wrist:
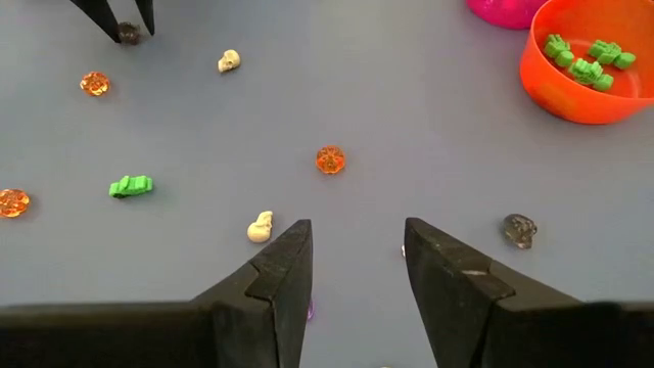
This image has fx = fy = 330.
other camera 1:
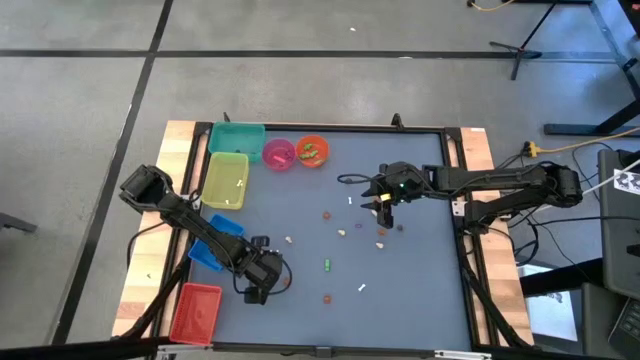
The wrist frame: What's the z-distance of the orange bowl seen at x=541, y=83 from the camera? The distance from the camera to the orange bowl seen at x=541, y=83 is 26.6 centimeters.
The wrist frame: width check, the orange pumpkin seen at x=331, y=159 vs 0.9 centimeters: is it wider yep
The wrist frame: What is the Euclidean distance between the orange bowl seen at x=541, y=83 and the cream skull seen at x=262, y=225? The direct distance between the orange bowl seen at x=541, y=83 and the cream skull seen at x=262, y=225 works out to 24.7 centimeters.
